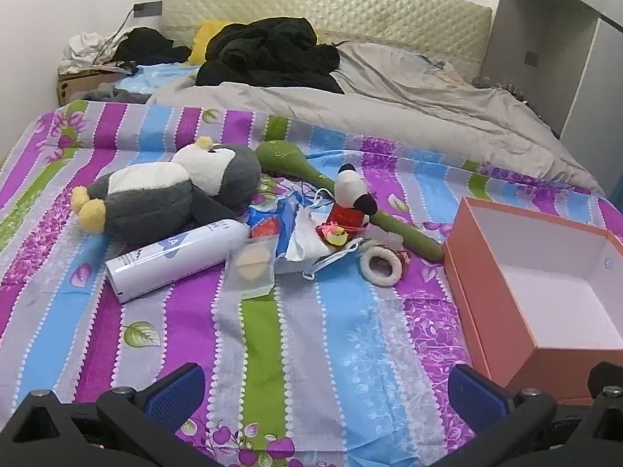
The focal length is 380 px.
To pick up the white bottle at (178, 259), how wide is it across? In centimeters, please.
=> 5.8 centimeters
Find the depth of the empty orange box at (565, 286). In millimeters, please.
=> 609 millimeters
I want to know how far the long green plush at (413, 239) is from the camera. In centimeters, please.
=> 61.4 centimeters
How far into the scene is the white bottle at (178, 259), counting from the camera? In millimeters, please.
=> 475 millimeters
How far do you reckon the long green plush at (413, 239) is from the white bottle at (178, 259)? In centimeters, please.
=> 37.1 centimeters
